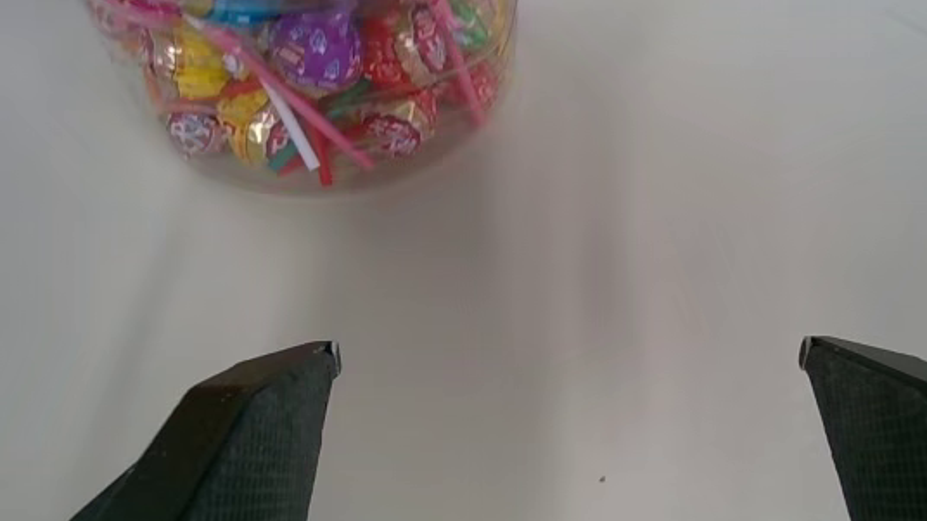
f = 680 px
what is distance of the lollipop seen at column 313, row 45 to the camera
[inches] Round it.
approx. 7in

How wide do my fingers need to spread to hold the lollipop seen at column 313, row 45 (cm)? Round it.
approx. 2cm

